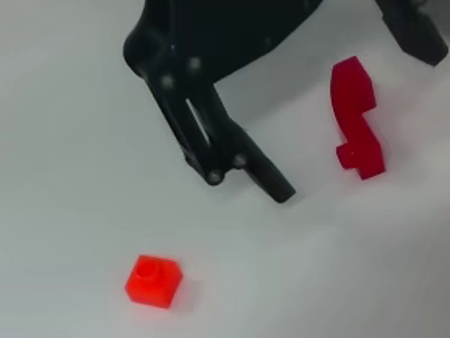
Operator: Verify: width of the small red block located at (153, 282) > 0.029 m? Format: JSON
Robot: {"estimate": false}
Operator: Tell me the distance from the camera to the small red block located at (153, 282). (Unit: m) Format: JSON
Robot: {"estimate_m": 0.343}
